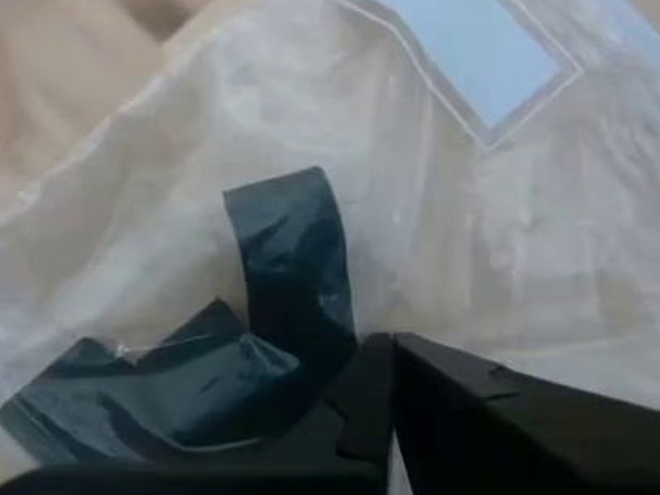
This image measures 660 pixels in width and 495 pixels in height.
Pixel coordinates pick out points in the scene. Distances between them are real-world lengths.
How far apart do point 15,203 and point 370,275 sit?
7.1 cm

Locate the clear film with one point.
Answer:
(497, 317)

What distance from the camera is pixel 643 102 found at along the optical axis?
118 mm

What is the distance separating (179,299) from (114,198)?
2.4 cm

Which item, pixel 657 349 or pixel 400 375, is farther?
pixel 657 349

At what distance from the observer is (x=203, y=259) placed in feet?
0.343

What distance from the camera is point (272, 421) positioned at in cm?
10.3

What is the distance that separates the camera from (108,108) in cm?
10.5

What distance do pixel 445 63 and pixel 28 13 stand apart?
85 millimetres

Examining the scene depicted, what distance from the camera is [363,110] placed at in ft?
0.362

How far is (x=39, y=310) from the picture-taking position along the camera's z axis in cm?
10.1

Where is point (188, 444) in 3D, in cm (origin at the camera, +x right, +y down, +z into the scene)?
(-2.7, 3.8, 10.0)

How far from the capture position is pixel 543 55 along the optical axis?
0.116m

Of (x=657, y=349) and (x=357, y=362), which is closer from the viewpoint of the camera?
(x=357, y=362)

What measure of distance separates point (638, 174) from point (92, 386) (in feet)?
0.408

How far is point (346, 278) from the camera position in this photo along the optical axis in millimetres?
106

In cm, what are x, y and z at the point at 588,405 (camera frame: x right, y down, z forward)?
(3.1, 1.9, 6.2)
